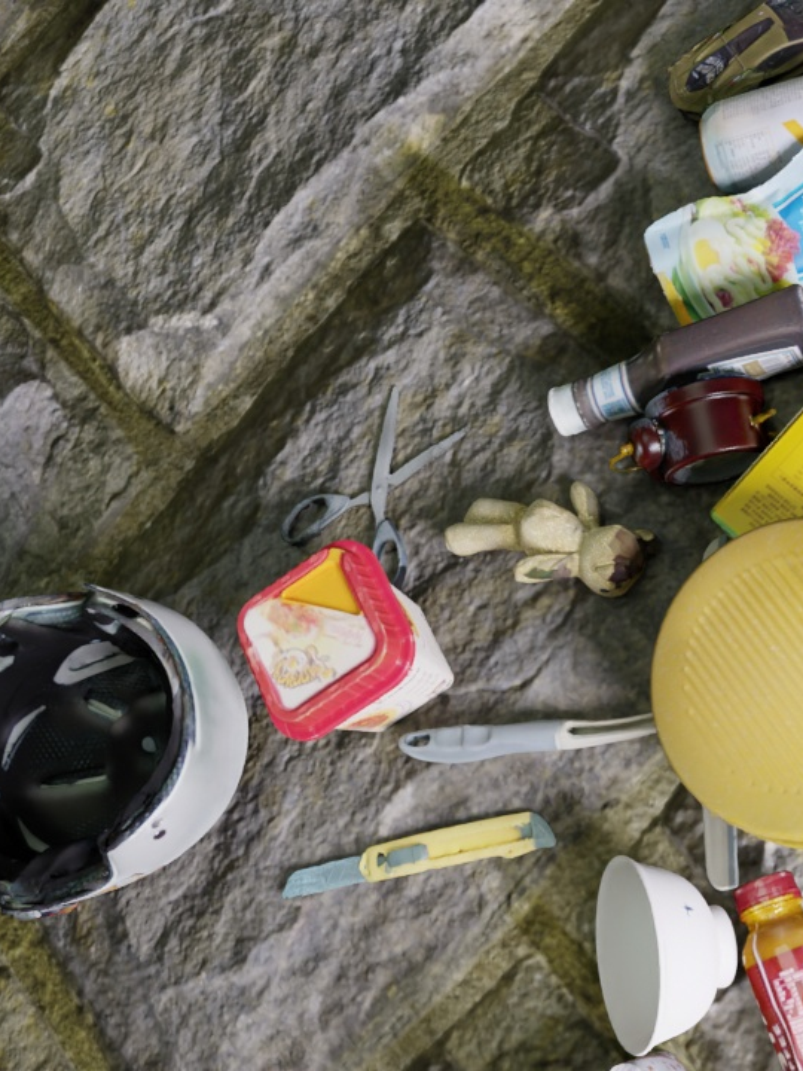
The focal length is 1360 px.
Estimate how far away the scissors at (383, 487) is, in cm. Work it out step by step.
Opposite edges: (466, 428), (400, 588)
Physical span parallel to the image plane ≈ 13.5 cm
Apparent span = √((466 - 400)² + (588 - 428)²) = 173 px
Distance from the camera = focal length · physical span / apparent span = 1360 · 13.5 / 173 = 106.1 cm
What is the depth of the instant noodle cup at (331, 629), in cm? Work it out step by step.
Opposite edges: (288, 573), (386, 729)
Physical span parallel to the image plane ≈ 13.0 cm
Apparent span = √((386 - 288)² + (729 - 573)²) = 184 px
Distance from the camera = focal length · physical span / apparent span = 1360 · 13.0 / 184 = 96.1 cm
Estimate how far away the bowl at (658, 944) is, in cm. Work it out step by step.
Opposite edges: (631, 858), (631, 1055)
Physical span parallel to the image plane ≈ 12.2 cm
Apparent span = 1055 - 858 = 197 px
Distance from the camera = focal length · physical span / apparent span = 1360 · 12.2 / 197 = 84.2 cm
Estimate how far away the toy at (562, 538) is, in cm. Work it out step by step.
Opposite edges: (445, 529), (646, 564)
Physical span parallel to the image plane ≈ 14.5 cm
Apparent span = √((646 - 445)² + (564 - 529)²) = 204 px
Distance from the camera = focal length · physical span / apparent span = 1360 · 14.5 / 204 = 96.7 cm
